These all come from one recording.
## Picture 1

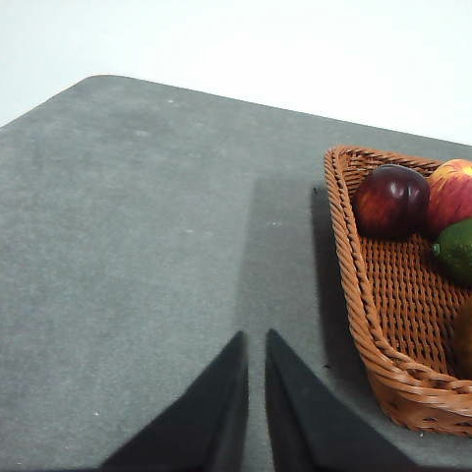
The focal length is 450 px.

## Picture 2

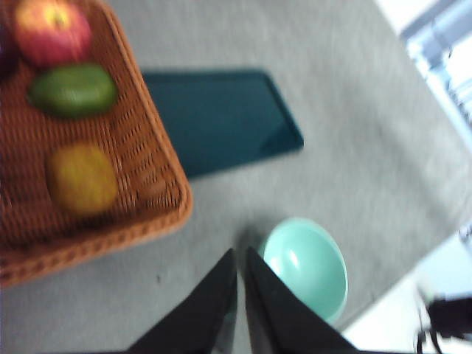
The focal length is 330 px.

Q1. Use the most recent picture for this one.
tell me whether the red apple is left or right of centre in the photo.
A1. left

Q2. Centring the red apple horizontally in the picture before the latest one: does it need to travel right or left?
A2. left

